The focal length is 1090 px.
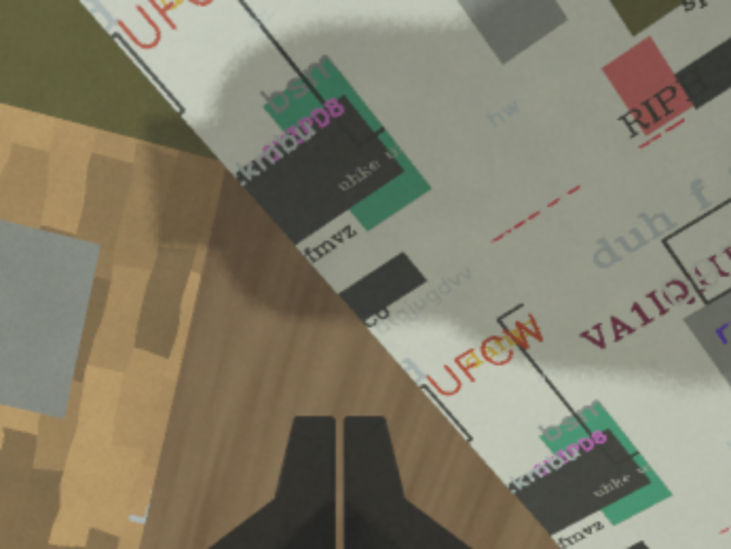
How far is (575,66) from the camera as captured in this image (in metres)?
0.225

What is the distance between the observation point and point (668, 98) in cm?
22.9

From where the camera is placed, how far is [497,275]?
249mm

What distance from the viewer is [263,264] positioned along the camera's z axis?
247 mm

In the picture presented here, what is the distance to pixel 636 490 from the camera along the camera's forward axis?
0.923 ft

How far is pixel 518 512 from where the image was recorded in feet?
0.933

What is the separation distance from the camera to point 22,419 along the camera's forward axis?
0.269 m
